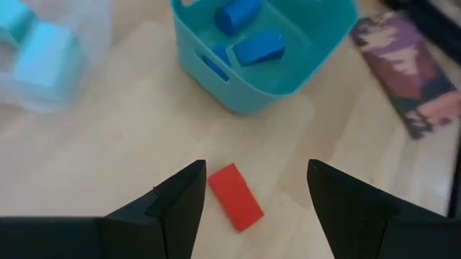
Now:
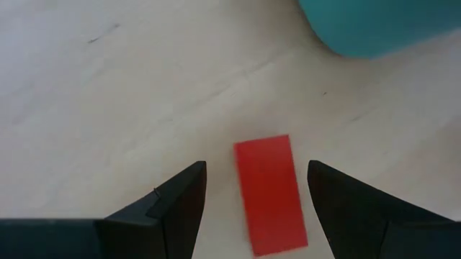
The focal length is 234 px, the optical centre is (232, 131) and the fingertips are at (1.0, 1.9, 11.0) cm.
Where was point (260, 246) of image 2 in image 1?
[239, 224]
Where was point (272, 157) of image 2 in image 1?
[231, 179]
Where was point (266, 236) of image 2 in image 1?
[240, 217]
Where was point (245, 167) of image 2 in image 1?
[218, 188]
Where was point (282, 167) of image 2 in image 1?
[238, 182]
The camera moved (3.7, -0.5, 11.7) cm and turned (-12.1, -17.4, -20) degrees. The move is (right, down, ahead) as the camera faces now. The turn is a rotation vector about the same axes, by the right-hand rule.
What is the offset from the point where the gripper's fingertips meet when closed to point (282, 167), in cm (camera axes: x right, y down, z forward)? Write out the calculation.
Same point in image 1: (238, 182)
Lens distortion: small, but the parallax is too slight for a reliable depth
Depth ~ 12.7 cm
Right of the camera = (x - centre x) * depth / focal length = (282 - 232) * 12.7 / 234 = 2.7 cm
Down from the camera = (y - centre y) * depth / focal length = (167 - 131) * 12.7 / 234 = 2.0 cm
From the fingertips = (right, down, depth) - fingertips = (2.7, 2.0, 12.7) - (1.0, 1.9, 11.0) = (1.7, 0.1, 1.7) cm
Would closing now pinch that exact spot? no
